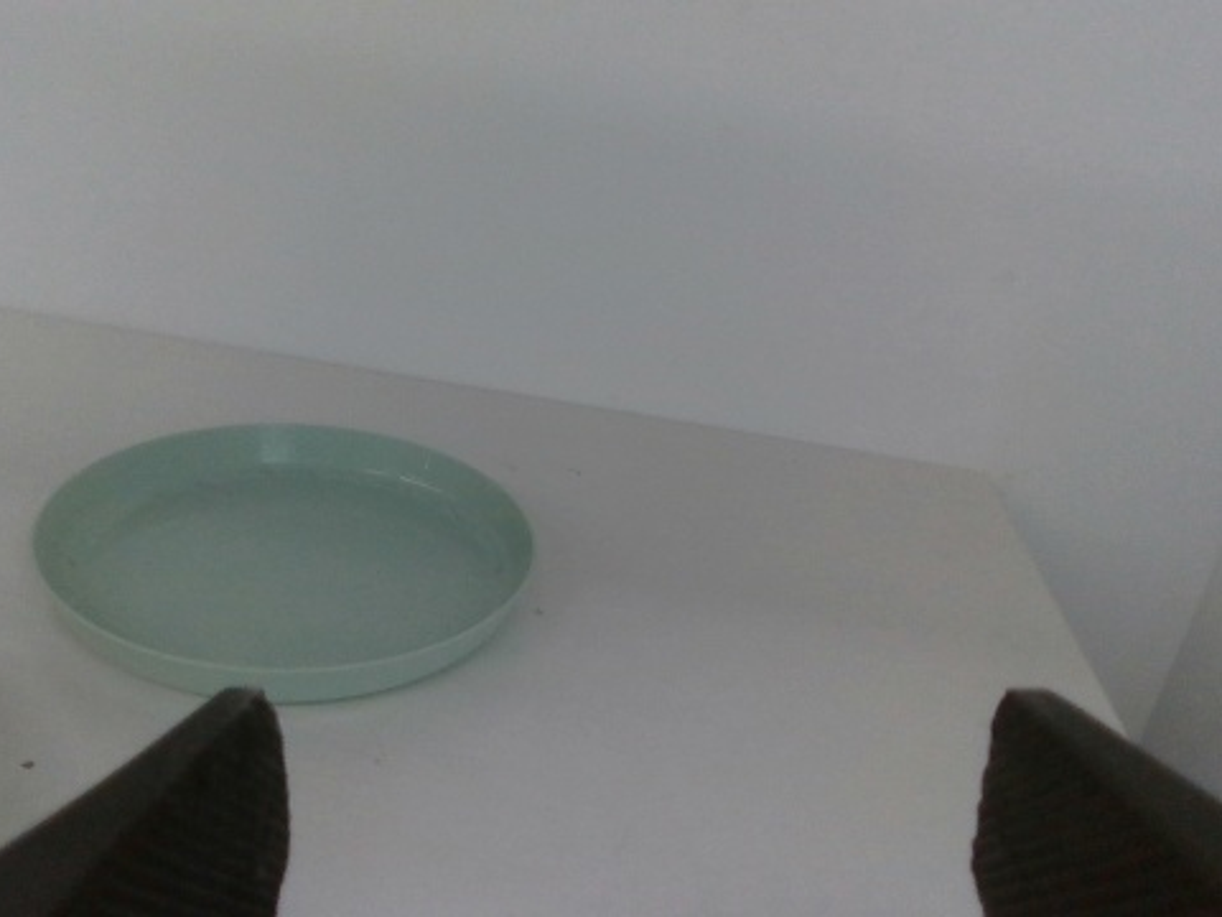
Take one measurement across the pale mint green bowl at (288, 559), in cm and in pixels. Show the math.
Physical span: about 17.8 cm
Opposite edges: (39, 564), (530, 564)
Span in pixels = 530 - 39 = 491 px
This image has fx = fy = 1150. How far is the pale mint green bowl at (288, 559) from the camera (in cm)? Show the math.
Distance from the camera = focal length * physical span / span in pixels = 1150 * 17.8 / 491 = 41.7 cm
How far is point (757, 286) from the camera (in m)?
0.607
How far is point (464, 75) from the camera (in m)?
0.578
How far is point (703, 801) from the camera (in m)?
0.360
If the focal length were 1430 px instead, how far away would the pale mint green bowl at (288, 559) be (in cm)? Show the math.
Distance from the camera = focal length * physical span / span in pixels = 1430 * 17.8 / 491 = 51.8 cm
